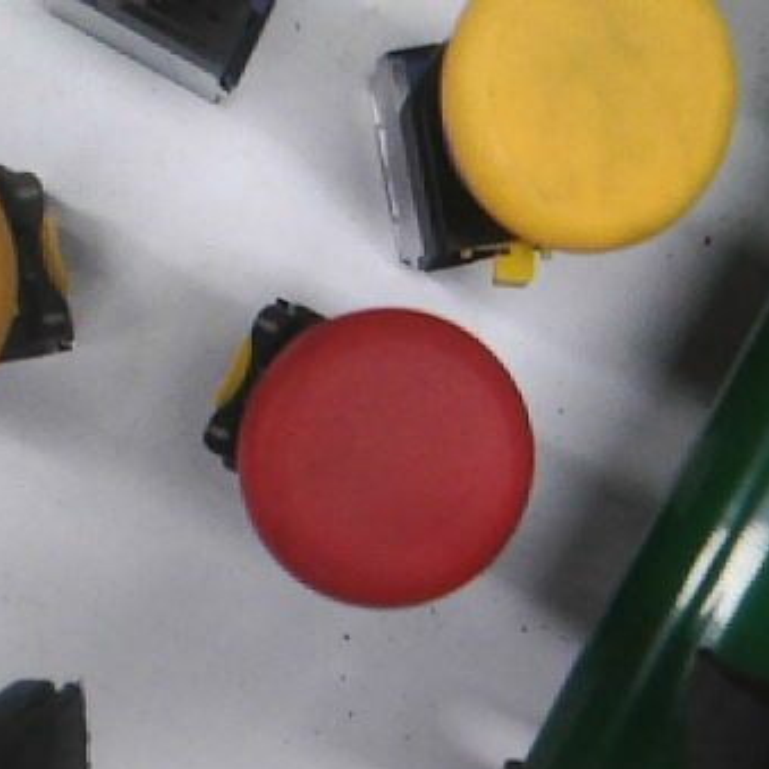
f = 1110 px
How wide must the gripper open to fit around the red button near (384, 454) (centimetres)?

Roughly 3.8cm.

